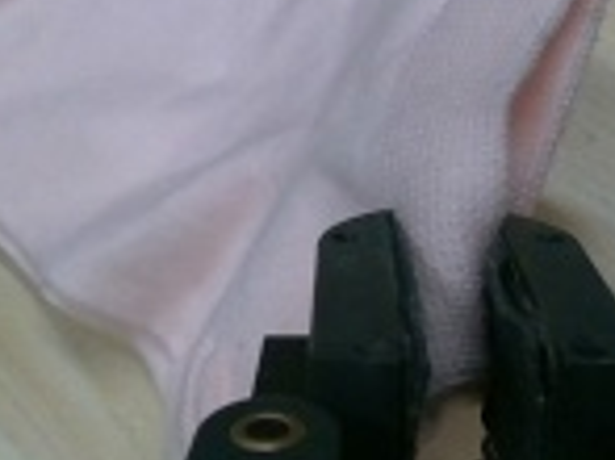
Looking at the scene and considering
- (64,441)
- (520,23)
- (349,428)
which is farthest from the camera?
(64,441)

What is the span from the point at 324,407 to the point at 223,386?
0.068 m

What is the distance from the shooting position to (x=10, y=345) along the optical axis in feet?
0.578

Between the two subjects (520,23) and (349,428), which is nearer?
(349,428)

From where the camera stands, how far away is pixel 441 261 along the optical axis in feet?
0.317

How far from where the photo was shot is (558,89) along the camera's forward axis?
11.6cm

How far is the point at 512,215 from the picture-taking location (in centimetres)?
10.0

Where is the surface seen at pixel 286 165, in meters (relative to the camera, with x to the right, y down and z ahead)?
(-0.003, -0.011, 0.163)

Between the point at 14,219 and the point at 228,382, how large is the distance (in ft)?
0.222

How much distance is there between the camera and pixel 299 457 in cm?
6.6

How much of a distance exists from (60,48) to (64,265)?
5.3 centimetres

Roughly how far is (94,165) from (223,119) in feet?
0.090

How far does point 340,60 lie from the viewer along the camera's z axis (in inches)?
6.71

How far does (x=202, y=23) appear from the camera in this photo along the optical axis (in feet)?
0.618

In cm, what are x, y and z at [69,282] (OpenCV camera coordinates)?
(-4.3, 1.0, 16.8)

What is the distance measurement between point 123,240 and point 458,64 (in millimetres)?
82

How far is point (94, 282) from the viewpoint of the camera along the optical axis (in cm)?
16.6

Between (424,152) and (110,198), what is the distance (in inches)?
3.63

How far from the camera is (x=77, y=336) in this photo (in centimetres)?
17.3

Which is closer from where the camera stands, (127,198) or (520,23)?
(520,23)

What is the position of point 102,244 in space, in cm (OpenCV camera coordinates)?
(-3.7, 0.3, 16.7)

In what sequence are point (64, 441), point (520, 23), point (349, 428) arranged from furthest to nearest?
point (64, 441) → point (520, 23) → point (349, 428)

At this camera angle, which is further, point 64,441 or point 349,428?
point 64,441
